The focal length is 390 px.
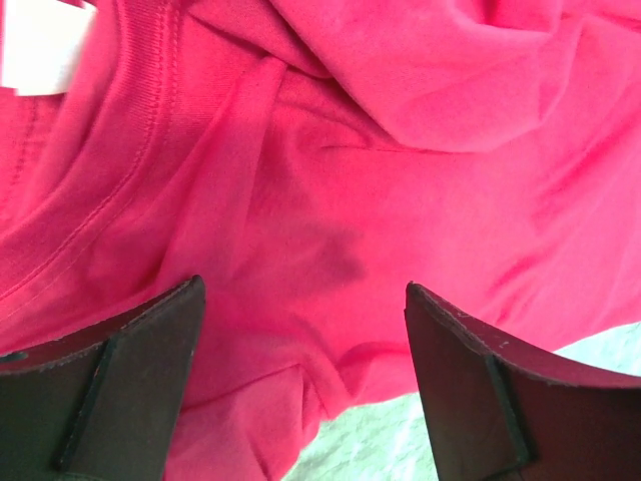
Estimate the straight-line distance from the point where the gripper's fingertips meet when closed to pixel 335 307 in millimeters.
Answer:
53

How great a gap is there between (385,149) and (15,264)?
0.502 ft

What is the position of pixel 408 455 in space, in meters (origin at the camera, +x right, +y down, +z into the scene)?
(0.061, 0.146, 0.267)

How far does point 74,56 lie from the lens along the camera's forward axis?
0.115 m

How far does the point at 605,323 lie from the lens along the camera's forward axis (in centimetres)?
35.6

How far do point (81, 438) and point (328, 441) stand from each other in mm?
179

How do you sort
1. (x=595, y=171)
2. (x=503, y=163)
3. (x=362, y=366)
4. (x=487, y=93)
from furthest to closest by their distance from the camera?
(x=595, y=171) → (x=503, y=163) → (x=362, y=366) → (x=487, y=93)

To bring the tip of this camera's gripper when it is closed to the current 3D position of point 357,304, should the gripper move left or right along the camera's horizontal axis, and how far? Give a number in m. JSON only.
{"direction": "right", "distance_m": 0.026}

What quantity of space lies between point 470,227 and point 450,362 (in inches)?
5.92

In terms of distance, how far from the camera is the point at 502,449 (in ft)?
0.230

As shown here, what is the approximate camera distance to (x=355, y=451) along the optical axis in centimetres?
24.1

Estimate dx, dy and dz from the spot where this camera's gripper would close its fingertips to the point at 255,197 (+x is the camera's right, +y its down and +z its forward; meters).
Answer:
(-0.020, -0.036, 0.012)

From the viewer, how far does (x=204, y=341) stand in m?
0.154

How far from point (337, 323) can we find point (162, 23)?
14.8 centimetres

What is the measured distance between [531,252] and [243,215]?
8.07 inches

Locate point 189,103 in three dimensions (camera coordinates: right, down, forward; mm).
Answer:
(-47, -51, 143)

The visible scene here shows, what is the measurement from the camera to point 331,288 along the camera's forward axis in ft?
0.639

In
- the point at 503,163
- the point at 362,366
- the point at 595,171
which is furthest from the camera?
the point at 595,171

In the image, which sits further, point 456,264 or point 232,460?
point 456,264

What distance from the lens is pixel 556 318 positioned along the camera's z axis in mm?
312

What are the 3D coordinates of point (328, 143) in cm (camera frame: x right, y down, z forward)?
(0.4, -4.3, 17.1)

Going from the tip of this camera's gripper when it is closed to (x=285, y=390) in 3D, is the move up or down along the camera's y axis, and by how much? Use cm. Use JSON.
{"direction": "down", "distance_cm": 4.8}

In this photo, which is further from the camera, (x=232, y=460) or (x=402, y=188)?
(x=402, y=188)

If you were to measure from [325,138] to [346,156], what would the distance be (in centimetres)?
1.5

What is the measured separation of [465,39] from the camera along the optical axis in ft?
0.465

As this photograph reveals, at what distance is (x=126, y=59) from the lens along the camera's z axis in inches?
4.84

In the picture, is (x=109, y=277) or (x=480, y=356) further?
(x=109, y=277)
